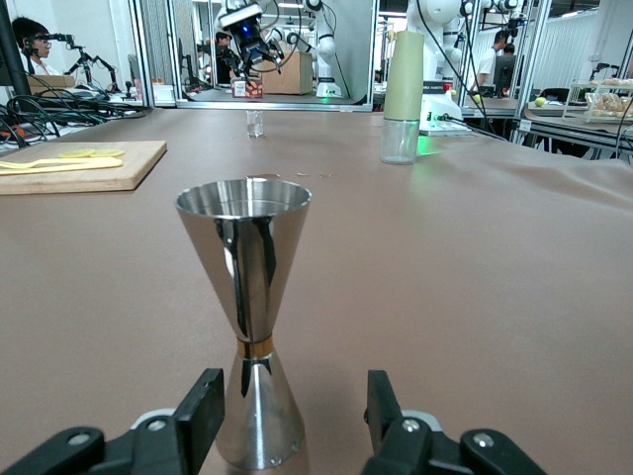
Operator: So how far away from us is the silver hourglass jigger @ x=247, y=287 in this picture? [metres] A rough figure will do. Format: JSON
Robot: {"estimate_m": 0.13}
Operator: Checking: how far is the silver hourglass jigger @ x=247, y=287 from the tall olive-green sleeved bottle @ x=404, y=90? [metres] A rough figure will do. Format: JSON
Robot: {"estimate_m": 0.67}
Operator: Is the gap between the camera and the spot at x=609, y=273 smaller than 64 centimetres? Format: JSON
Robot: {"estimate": true}
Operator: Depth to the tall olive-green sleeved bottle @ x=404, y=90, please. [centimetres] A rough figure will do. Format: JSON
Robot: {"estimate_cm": 70}
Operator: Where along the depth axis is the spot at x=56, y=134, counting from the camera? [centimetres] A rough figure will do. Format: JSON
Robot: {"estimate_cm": 100}
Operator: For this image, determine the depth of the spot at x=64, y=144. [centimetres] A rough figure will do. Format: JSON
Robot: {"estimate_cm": 76}
